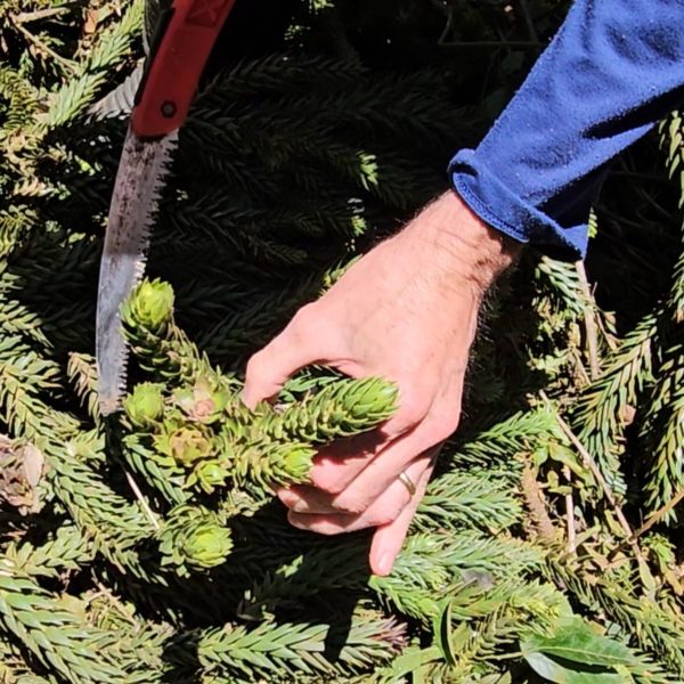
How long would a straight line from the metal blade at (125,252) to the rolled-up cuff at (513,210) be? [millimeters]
Close to 282mm.

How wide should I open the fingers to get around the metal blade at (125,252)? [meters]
Just about 0.027m.

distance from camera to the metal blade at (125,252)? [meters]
Somewhere near 1.001m.

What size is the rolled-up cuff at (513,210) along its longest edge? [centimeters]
Roughly 9.5cm at its longest.

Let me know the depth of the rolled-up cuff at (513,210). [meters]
Around 0.865m.

